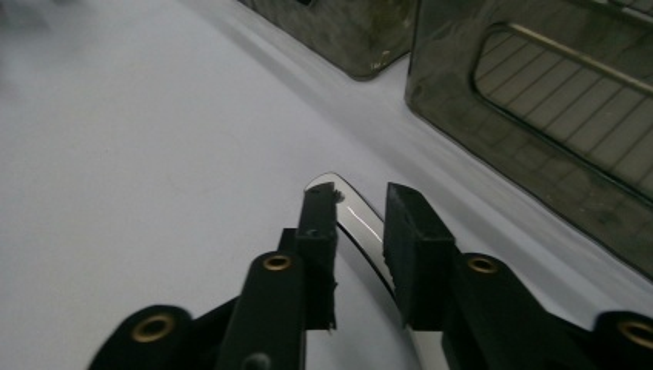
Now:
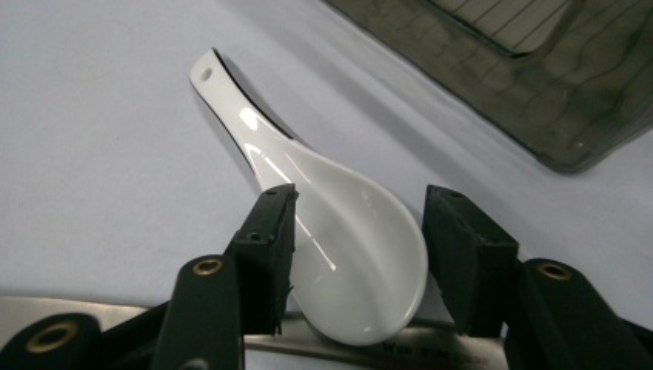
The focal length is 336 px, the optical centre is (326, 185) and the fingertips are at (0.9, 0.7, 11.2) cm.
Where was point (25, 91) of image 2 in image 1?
[140, 201]
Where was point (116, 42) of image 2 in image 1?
[227, 155]
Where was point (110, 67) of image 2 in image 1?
[222, 180]
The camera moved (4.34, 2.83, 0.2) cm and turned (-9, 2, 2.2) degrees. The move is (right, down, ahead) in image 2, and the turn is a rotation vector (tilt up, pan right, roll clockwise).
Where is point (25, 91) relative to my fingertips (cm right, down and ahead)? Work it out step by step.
Same point in image 1: (140, 201)
Lens distortion: small
Corrected for the turn = (140, 201) rotated by (9, -2, -2.2) degrees = (123, 155)
Disparity in x = 123 - 25 = 98 px
Pixels from centre = 123 - 326 = -203 px
Depth = (focal length · move right - pixels from centre · move ahead) / disparity = (336 · 4.34 - (-203) · 0.2) / 98 = (1458.24 - (-40.6)) / 98 = 1498.84 / 98 = 15.3 cm
Right of the camera = (x - centre x) · depth / focal length = (25 - 326) · 15.3 / 336 = -13.7 cm
Down from the camera = (y - centre y) · depth / focal length = (91 - 185) · 15.3 / 336 = -4.3 cm
Offset = (right, down, depth) - fingertips = (-13.7, -4.3, 15.3) - (0.9, 0.7, 11.2) = (-14.6, -5.0, 4.1) cm
If I closed now, would that point be between the fingertips? no
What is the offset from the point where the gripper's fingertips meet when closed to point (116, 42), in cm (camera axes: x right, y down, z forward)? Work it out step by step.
Same point in image 1: (227, 155)
Lens distortion: small
Corrected for the turn = (227, 155) rotated by (9, -2, -2.2) degrees = (209, 104)
Disparity in x = 209 - 116 = 93 px
Pixels from centre = 209 - 326 = -117 px
Depth = (focal length · move right - pixels from centre · move ahead) / disparity = (336 · 4.34 - (-117) · 0.2) / 93 = (1458.24 - (-23.4)) / 93 = 1481.64 / 93 = 15.9 cm
Right of the camera = (x - centre x) · depth / focal length = (116 - 326) · 15.9 / 336 = -9.9 cm
Down from the camera = (y - centre y) · depth / focal length = (42 - 185) · 15.9 / 336 = -6.8 cm
Offset = (right, down, depth) - fingertips = (-9.9, -6.8, 15.9) - (0.9, 0.7, 11.2) = (-10.8, -7.5, 4.7) cm
If I closed now, would that point be between the fingertips? no
